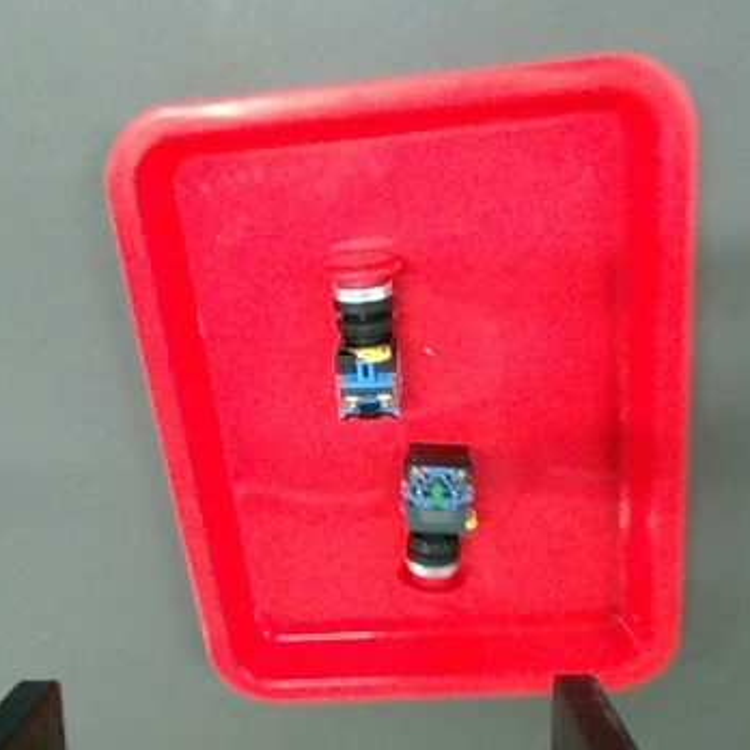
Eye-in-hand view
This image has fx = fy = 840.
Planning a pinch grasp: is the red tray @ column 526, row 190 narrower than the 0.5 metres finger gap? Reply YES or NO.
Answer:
YES
